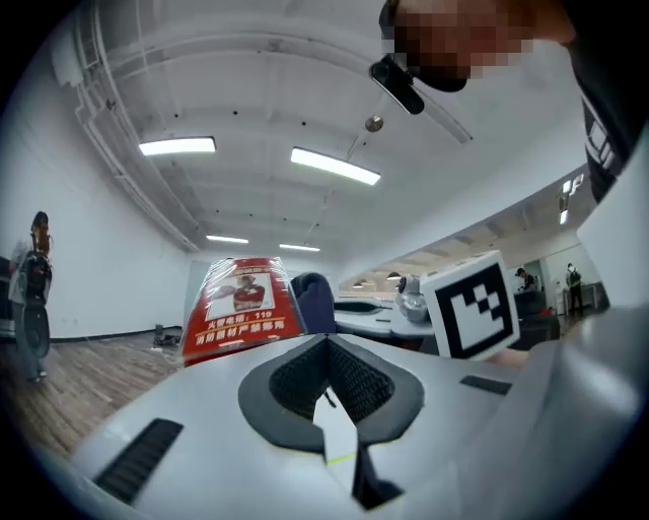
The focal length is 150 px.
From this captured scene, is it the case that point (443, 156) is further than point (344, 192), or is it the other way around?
point (344, 192)

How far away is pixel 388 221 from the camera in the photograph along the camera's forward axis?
3.558m

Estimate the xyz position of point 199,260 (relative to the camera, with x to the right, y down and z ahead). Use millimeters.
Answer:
(-4663, 24, 4728)

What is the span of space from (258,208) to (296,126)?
2709 mm

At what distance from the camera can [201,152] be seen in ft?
7.241

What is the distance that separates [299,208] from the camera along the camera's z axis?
165.94 inches

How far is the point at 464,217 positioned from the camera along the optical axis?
190.4 centimetres

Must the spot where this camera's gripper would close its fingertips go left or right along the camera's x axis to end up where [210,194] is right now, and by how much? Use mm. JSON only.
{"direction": "left", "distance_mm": 3105}

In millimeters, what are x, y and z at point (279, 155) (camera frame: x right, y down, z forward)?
(-907, -2038, 2604)

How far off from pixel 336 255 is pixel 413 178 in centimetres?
399.2

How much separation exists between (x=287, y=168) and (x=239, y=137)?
1.118 meters

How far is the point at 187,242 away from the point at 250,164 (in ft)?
11.781

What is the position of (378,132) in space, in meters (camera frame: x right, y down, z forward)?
(0.880, -2.116, 2.042)

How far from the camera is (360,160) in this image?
2643 mm

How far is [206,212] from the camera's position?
13.233 ft

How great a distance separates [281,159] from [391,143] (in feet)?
6.942

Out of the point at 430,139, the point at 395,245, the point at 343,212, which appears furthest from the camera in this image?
the point at 343,212

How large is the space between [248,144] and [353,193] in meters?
2.542

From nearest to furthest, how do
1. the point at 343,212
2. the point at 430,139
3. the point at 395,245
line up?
the point at 430,139 < the point at 395,245 < the point at 343,212

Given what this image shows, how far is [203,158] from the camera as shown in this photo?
235.5 centimetres

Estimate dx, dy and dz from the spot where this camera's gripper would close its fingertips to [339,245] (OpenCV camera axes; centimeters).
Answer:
(54.2, -64.9, 609.6)

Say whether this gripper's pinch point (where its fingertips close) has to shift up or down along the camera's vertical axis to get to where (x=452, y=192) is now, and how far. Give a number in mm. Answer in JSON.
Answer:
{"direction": "up", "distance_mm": 1203}

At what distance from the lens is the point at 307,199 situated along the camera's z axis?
12.632 ft

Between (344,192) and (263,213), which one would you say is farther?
(263,213)

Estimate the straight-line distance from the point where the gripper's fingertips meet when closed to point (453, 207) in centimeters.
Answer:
305.2

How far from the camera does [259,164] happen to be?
2.749 meters

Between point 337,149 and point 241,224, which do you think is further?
point 241,224
